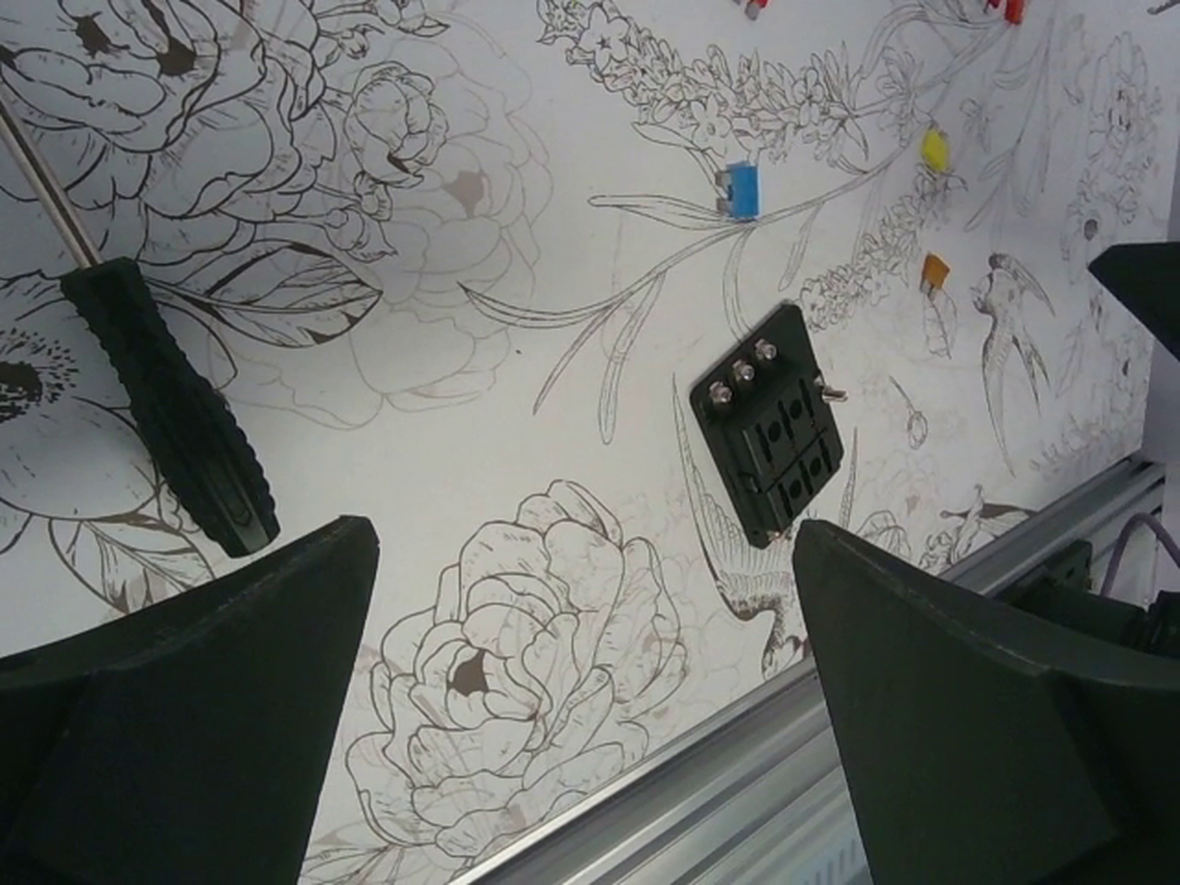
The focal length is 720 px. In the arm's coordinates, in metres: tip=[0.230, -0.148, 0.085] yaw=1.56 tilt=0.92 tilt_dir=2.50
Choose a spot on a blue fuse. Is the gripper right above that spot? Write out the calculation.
Blue fuse: pixel (740, 176)
Spot straight below the gripper: (401, 467)
Error right in the image ≈ 0.140 m
Error up in the image ≈ 0.098 m
Image right, in the arm's axes = (cos(yaw), sin(yaw)) = (cos(1.56), sin(1.56)) = (0.011, 1.000)
Image up, in the arm's axes = (-sin(yaw), cos(yaw)) = (-1.000, 0.011)
Move = error right × image right + error up × image up = 0.140 × (0.011, 1.000) + 0.098 × (-1.000, 0.011) = (-0.096, 0.141) m
Goal = tip + move = (0.230, -0.148) + (-0.096, 0.141) = (0.134, -0.007) m
Distance to move = √((-0.096)² + 0.141²) = 0.171 m
Lined up (within 0.02 m)? 0.171 ≥ 0.02, so no
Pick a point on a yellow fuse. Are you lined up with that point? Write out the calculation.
Yellow fuse: pixel (935, 148)
Spot straight below the gripper: (401, 467)
Error right in the image ≈ 0.288 m
Error up in the image ≈ 0.127 m
Image right, in the arm's axes = (cos(yaw), sin(yaw)) = (cos(1.56), sin(1.56)) = (0.011, 1.000)
Image up, in the arm's axes = (-sin(yaw), cos(yaw)) = (-1.000, 0.011)
Move = error right × image right + error up × image up = 0.288 × (0.011, 1.000) + 0.127 × (-1.000, 0.011) = (-0.124, 0.289) m
Goal = tip + move = (0.230, -0.148) + (-0.124, 0.289) = (0.106, 0.141) m
Distance to move = √((-0.124)² + 0.289²) = 0.314 m
Lined up (within 0.02 m)? 0.314 ≥ 0.02, so no
